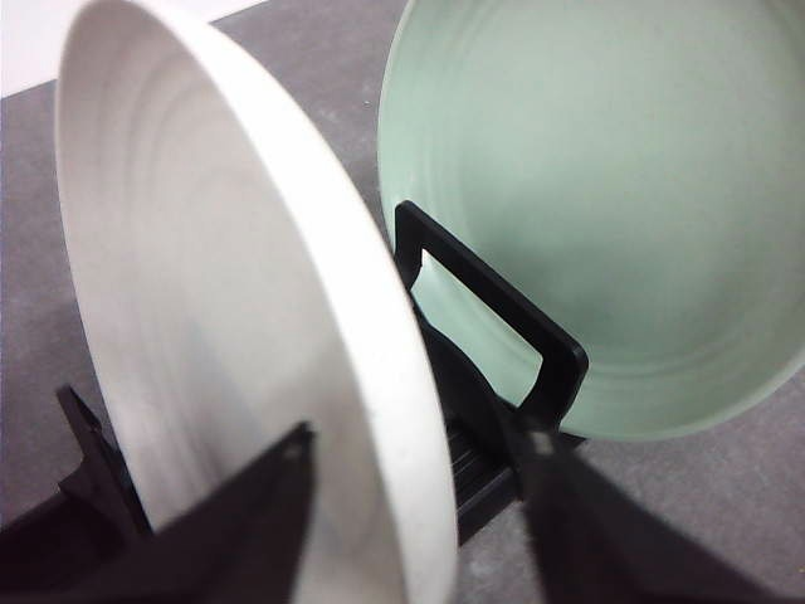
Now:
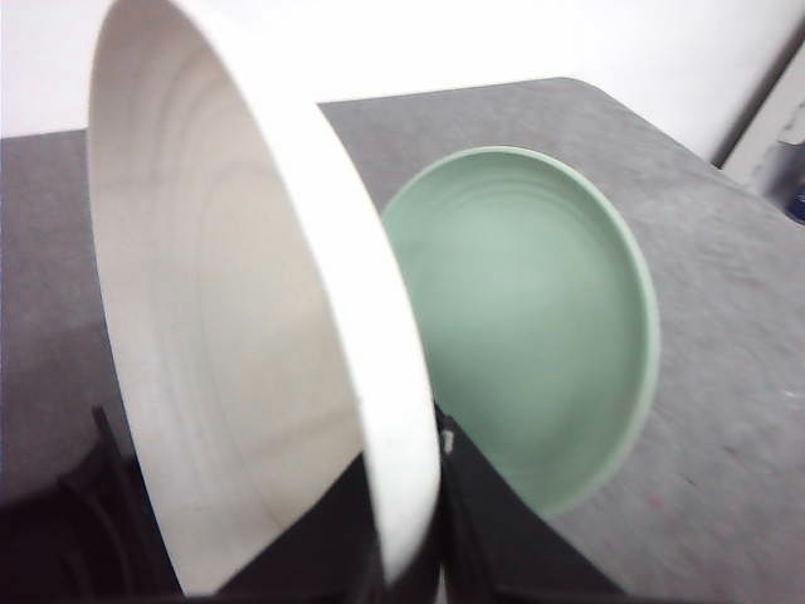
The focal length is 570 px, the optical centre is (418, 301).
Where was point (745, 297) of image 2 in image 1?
out of view
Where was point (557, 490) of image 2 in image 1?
[728, 381]
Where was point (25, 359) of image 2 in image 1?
[19, 348]
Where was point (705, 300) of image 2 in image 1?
out of view
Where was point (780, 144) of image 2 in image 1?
out of view
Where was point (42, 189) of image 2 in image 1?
[14, 156]
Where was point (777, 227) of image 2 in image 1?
out of view
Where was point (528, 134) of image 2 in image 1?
out of view
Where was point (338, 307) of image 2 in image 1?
moved
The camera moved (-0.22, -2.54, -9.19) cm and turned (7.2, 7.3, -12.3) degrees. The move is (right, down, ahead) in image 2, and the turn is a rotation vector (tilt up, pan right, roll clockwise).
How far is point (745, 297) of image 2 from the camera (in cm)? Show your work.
In image 1: out of view, so can't triangulate
Depth ≈ 58.0 cm
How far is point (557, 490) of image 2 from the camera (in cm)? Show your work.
In image 1: (728, 381)
Lens distortion: small
Without the rotation = (728, 381) rotated by (-7.2, -7.3, 12.3) degrees = (618, 504)
Disparity in x = 618 − 557 = 61 px
Pixels from centre = 618 − 418 = 200 px
Depth = (focal length × move right − pixels from centre × move ahead) / disparity = (570 × (-0.22) − 200 × (-9.19)) / 61 = (-125.4 − (-1838)) / 61 = 1712.6 / 61 = 28.1 cm
